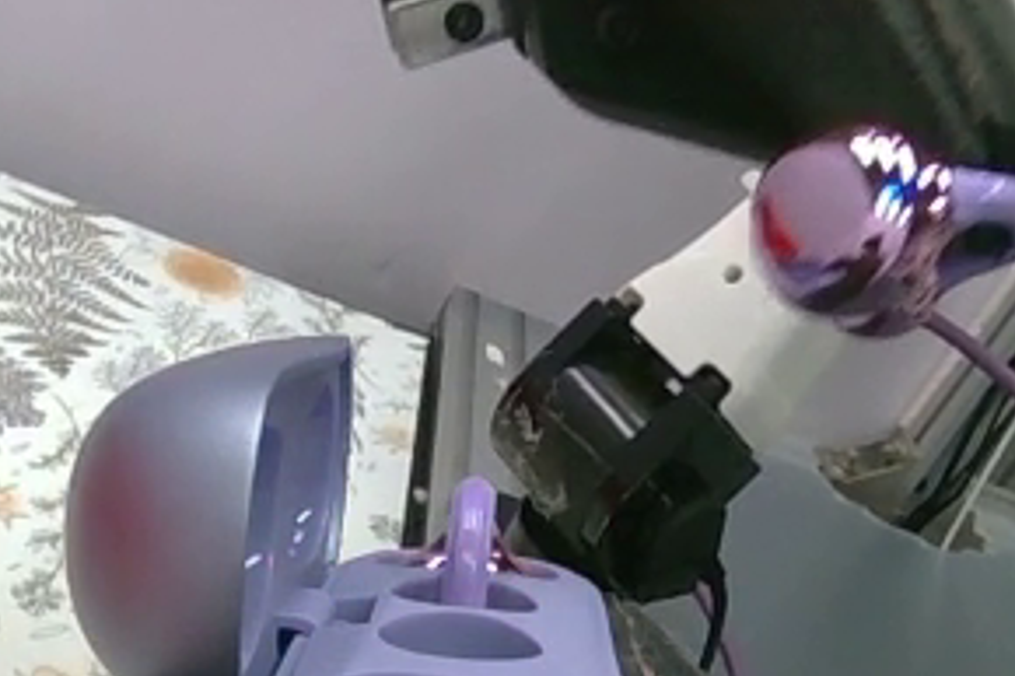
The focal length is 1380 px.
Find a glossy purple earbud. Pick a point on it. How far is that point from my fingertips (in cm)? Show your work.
Where the fingertips would meet: pixel (456, 624), depth ≈ 14.9 cm
Glossy purple earbud: pixel (866, 225), depth ≈ 12.5 cm
Ahead = object depth - fingertip depth = 12.5 - 14.9 = -2.4 cm
Right of the fingertips ≈ 3.8 cm
Down from the fingertips ≈ -3.9 cm
Distance = √(ahead² + right² + down²) = √((-2.4)² + 3.8² + (-3.9)²) = 6.0 cm
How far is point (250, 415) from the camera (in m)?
0.093
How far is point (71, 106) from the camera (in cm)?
73.0
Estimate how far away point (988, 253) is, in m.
0.130
